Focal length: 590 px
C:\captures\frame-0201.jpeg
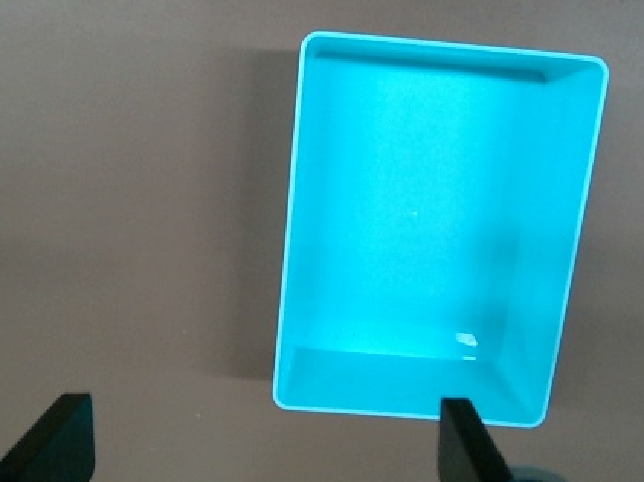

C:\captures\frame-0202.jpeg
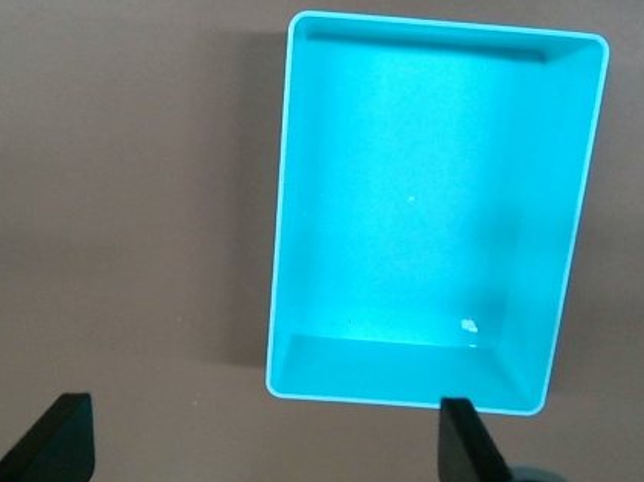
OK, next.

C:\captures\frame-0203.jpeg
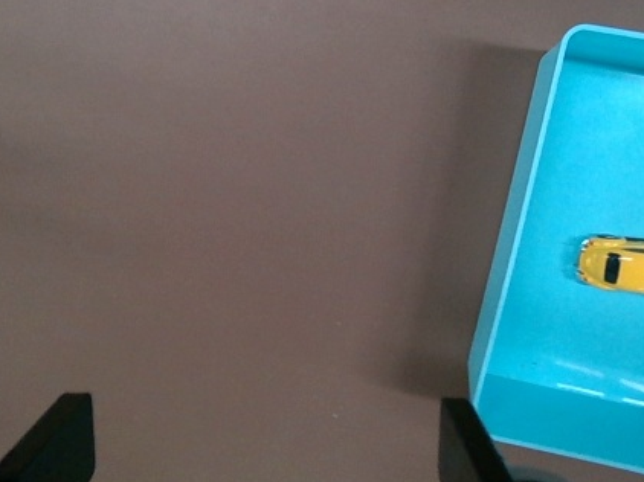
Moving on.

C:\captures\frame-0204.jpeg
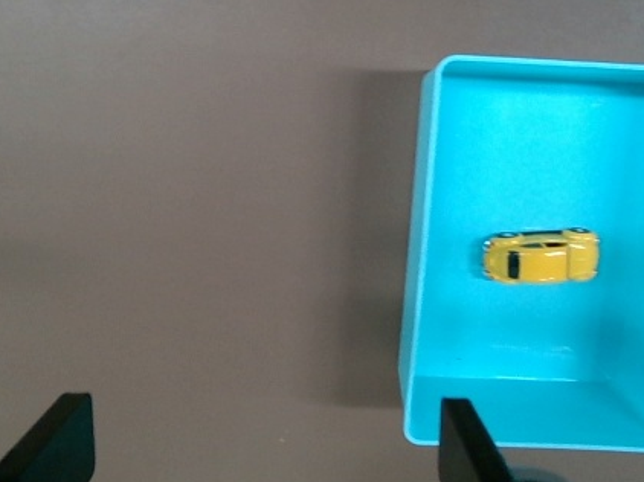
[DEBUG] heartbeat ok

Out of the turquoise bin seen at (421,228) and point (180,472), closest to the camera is the turquoise bin seen at (421,228).
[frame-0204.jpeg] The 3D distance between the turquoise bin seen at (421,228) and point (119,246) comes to 289 mm.
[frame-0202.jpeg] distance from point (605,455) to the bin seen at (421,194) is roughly 355 mm
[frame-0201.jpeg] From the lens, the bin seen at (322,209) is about 581 mm away.
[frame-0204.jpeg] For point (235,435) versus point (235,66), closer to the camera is point (235,66).
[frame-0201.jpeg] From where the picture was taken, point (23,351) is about 617 mm away.
